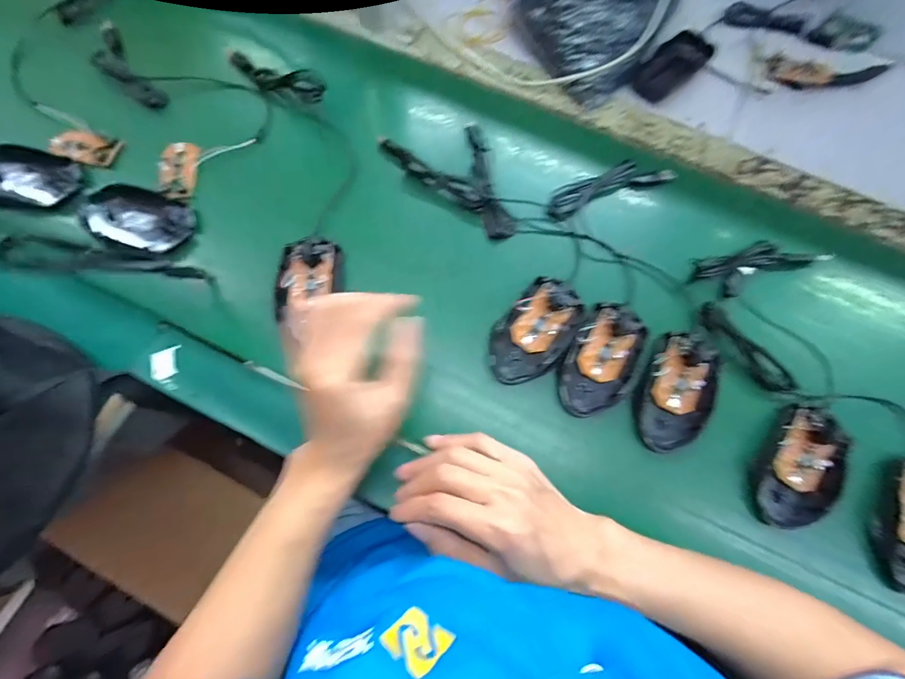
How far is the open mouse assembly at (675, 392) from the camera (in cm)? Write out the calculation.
Edge pixels: (702, 339), (652, 451)
Actual span ≈ 11.2 cm
Span in the image = sqrt((702 - 652)^2 + (451 - 339)^2) = 123 px
Focal length ≈ 390 px
Distance from the camera = focal length * actual span / span in the image = 390 * 11.2 / 123 = 35.5 cm
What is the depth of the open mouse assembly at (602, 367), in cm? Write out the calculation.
Edge pixels: (629, 307), (572, 415)
Actual span ≈ 11.4 cm
Span in the image = sqrt((629 - 572)^2 + (415 - 307)^2) = 122 px
Distance from the camera = focal length * actual span / span in the image = 390 * 11.4 / 122 = 36.4 cm
